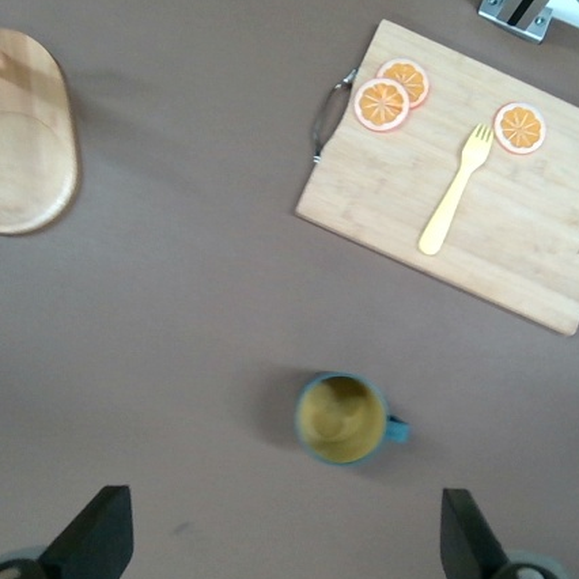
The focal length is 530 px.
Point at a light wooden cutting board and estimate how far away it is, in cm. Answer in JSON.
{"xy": [530, 233], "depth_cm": 56.9}
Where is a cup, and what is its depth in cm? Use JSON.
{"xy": [344, 422], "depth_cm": 55.3}
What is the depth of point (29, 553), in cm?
51.7
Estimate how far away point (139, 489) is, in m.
0.544
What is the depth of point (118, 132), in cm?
56.4
